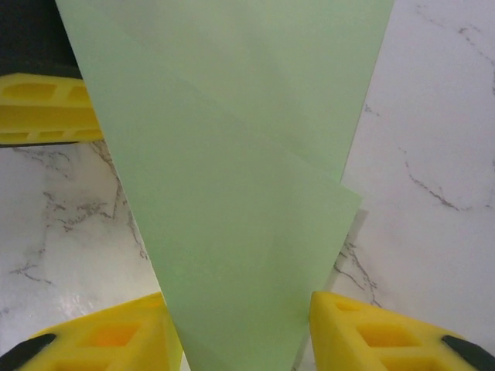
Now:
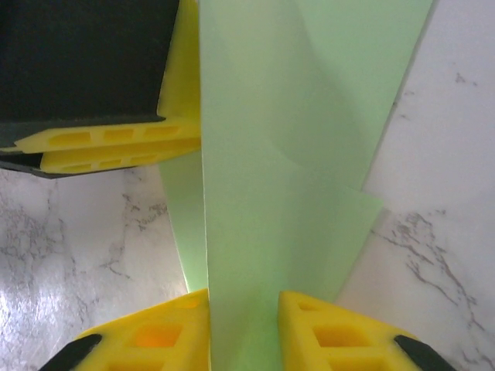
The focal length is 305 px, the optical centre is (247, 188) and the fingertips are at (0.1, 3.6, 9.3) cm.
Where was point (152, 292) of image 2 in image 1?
[79, 298]
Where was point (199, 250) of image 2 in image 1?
[139, 253]
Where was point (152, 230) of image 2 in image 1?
[81, 231]
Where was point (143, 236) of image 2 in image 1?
[69, 238]
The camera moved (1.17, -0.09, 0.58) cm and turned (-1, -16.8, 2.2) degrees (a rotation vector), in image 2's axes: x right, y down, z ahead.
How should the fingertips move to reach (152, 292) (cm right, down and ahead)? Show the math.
Match in image 1: (79, 298)
Lens distortion: small
With the camera's turn undone = (79, 298) rotated by (1, 16.8, -2.2) degrees = (186, 285)
Disparity in x = 186 - 152 = 34 px
Pixels from centre = 186 - 247 = -61 px
Depth = (focal length * move right - pixels from centre * move ahead) / disparity = (305 * 1.17 - (-61) * 0.58) / 34 = (356.85 - (-35.38)) / 34 = 392.23 / 34 = 11.5 cm
Right of the camera = (x - centre x) * depth / focal length = (152 - 247) * 11.5 / 305 = -3.6 cm
Down from the camera = (y - centre y) * depth / focal length = (292 - 188) * 11.5 / 305 = 3.9 cm
Offset = (right, down, depth) - fingertips = (-3.6, 3.9, 11.5) - (0.1, 3.6, 9.3) = (-3.7, 0.3, 2.2) cm
Between the fingers? no
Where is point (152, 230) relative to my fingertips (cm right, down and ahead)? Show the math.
Match in image 1: (81, 231)
Lens distortion: small
With the camera's turn undone = (81, 231) rotated by (1, 16.8, -2.2) degrees = (185, 226)
Disparity in x = 185 - 152 = 33 px
Pixels from centre = 185 - 247 = -62 px
Depth = (focal length * move right - pixels from centre * move ahead) / disparity = (305 * 1.17 - (-62) * 0.58) / 33 = (356.85 - (-35.96)) / 33 = 392.81 / 33 = 11.9 cm
Right of the camera = (x - centre x) * depth / focal length = (152 - 247) * 11.9 / 305 = -3.7 cm
Down from the camera = (y - centre y) * depth / focal length = (230 - 188) * 11.9 / 305 = 1.6 cm
Offset = (right, down, depth) - fingertips = (-3.7, 1.6, 11.9) - (0.1, 3.6, 9.3) = (-3.8, -2.0, 2.6) cm
Between the fingers? no
